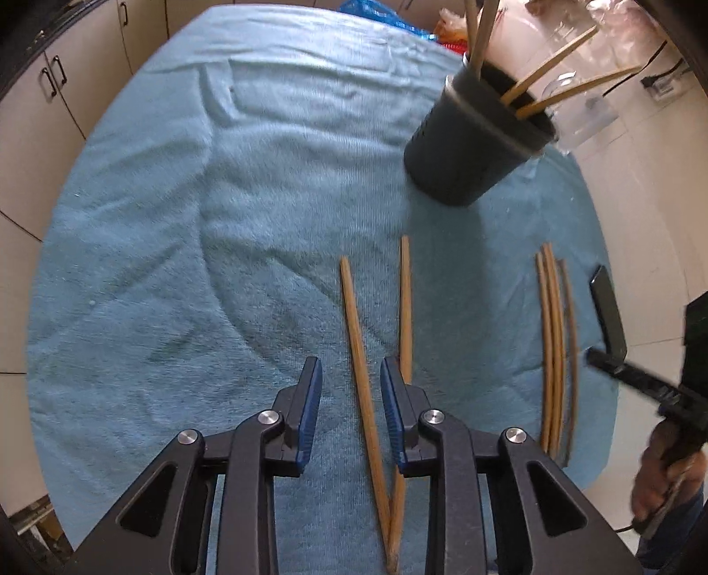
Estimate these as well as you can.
distance from camera to the surface at (153,423) ... 4.3 in
distance from camera to the surface at (424,296) ... 7.0 in
the surface at (381,277) depth estimate ... 6.7 in
